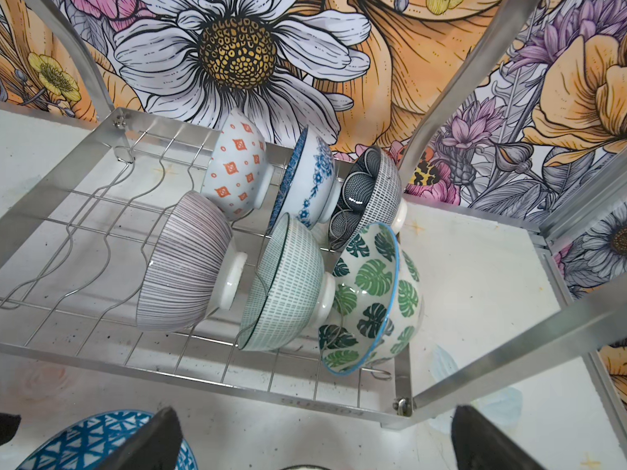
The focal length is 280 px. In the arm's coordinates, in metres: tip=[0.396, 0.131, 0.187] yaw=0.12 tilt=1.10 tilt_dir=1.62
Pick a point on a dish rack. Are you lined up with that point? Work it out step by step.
Dish rack: at (60, 260)
Where the gripper would land if lowered straight down: (281, 457)
Error right in the picture ≈ -0.252 m
Error up in the picture ≈ 0.167 m
Picture right, in the arm's axes = (cos(yaw), sin(yaw)) = (cos(0.12), sin(0.12)) = (0.993, 0.120)
Picture up, in the arm's axes = (-sin(yaw), cos(yaw)) = (-0.120, 0.993)
Move = error right × picture right + error up × picture up = -0.252 × (0.993, 0.120) + 0.167 × (-0.120, 0.993) = (-0.270, 0.136) m
Goal = tip + move = (0.396, 0.131) + (-0.270, 0.136) = (0.126, 0.267) m
Length of the move = √((-0.270)² + 0.136²) = 0.302 m
Lined up (within 0.02 m)? 0.302 ≥ 0.02, so no
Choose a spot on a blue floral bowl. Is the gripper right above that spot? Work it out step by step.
Blue floral bowl: at (76, 449)
Where the gripper would land if lowered straight down: (281, 457)
Error right in the picture ≈ -0.130 m
Error up in the picture ≈ 0.000 m
Picture right, in the arm's axes = (cos(yaw), sin(yaw)) = (cos(0.12), sin(0.12)) = (0.993, 0.120)
Picture up, in the arm's axes = (-sin(yaw), cos(yaw)) = (-0.120, 0.993)
Move = error right × picture right + error up × picture up = -0.130 × (0.993, 0.120) + 0.000 × (-0.120, 0.993) = (-0.129, -0.016) m
Goal = tip + move = (0.396, 0.131) + (-0.129, -0.016) = (0.267, 0.115) m
Length of the move = √((-0.129)² + (-0.016)²) = 0.130 m
Lined up (within 0.02 m)? 0.130 ≥ 0.02, so no
